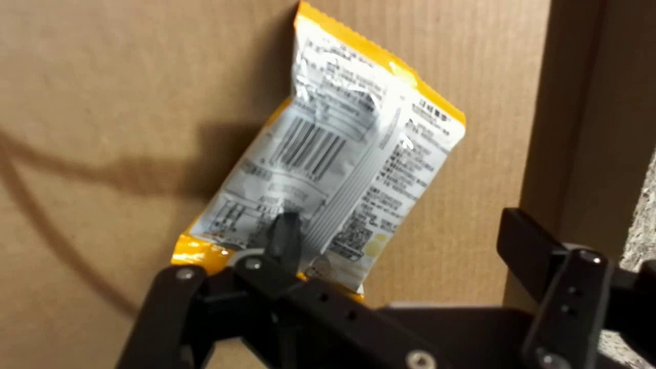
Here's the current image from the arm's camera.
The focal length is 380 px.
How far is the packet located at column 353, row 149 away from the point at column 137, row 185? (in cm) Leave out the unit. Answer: 8
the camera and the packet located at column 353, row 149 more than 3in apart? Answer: yep
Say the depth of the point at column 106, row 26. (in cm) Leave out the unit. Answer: 11
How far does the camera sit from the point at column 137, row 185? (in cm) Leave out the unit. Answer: 14
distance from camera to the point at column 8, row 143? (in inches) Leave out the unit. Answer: 5
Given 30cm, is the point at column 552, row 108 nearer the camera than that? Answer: yep
